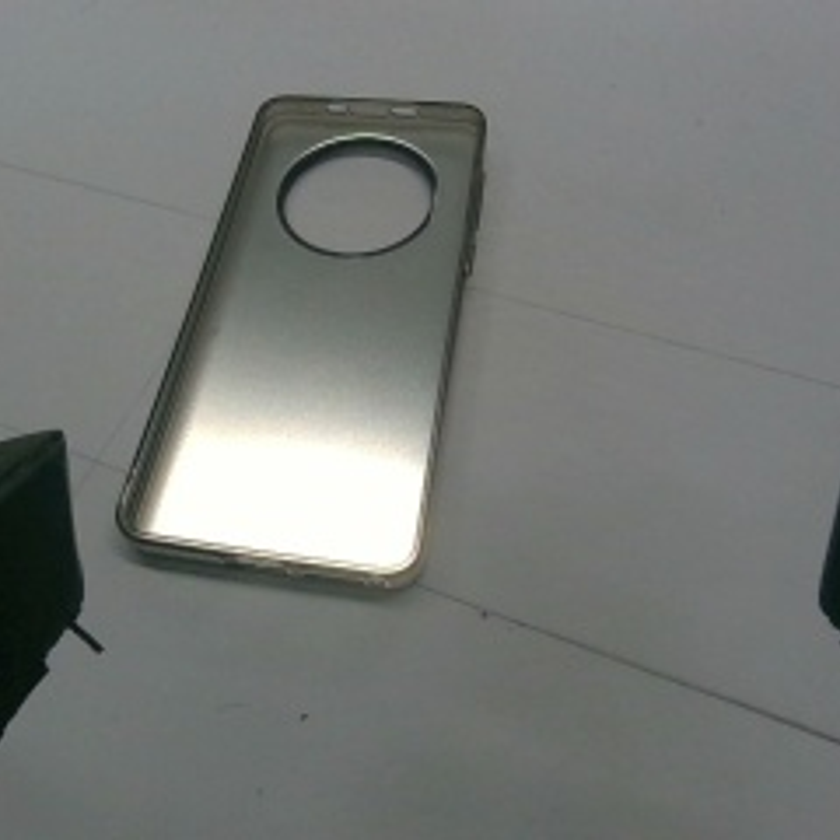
- true width of the case at (313, 351): 8.3 cm
- the case at (313, 351) distance from viewpoint: 22.6 cm
